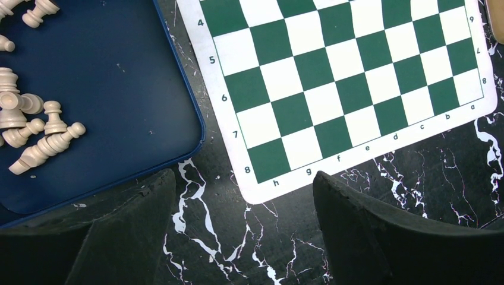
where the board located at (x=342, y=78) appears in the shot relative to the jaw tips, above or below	Above.
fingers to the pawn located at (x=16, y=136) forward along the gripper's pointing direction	54 millimeters.
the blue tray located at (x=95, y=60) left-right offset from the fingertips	Left: 131 millimeters.
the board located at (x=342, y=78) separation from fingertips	182 millimeters.
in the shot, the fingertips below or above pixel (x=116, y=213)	Above.
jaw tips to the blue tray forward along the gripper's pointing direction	118 millimeters.
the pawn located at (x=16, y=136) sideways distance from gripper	Left: 184 millimeters.
